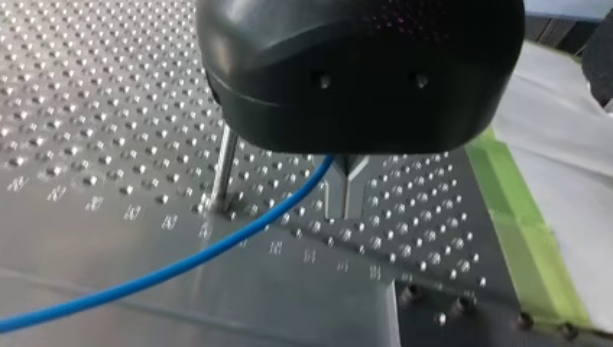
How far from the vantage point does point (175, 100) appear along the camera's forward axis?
0.328 meters

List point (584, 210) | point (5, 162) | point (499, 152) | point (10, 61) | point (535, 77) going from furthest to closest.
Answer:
point (535, 77), point (499, 152), point (584, 210), point (10, 61), point (5, 162)

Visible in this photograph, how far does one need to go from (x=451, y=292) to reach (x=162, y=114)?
0.739ft

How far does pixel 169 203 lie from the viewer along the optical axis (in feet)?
0.822

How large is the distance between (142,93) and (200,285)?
17.3 centimetres

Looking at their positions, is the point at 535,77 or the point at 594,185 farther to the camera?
the point at 535,77

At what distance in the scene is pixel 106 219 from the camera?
0.755ft

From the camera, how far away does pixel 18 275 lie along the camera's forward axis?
19.4 centimetres

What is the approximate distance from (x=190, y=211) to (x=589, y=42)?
0.799 meters

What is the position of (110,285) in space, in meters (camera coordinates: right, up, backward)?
(-0.092, -0.045, -0.203)

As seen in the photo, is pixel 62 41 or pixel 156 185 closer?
pixel 156 185

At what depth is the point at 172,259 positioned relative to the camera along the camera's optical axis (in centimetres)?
22.3

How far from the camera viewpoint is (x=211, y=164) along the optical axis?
286 mm

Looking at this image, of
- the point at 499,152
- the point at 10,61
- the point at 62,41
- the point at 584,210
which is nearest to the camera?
the point at 10,61

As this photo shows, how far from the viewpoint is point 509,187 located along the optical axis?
371mm

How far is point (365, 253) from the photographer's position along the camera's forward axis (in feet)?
0.867

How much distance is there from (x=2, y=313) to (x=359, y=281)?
0.168 metres

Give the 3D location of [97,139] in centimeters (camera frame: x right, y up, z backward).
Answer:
(-13.2, 2.9, -27.3)

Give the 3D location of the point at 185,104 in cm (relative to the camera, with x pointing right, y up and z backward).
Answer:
(-9.4, 6.1, -32.8)

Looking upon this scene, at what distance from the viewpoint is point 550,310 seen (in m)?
0.273

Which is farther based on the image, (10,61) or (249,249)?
(10,61)

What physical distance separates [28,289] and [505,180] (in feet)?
1.145

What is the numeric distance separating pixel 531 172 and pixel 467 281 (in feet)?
0.597
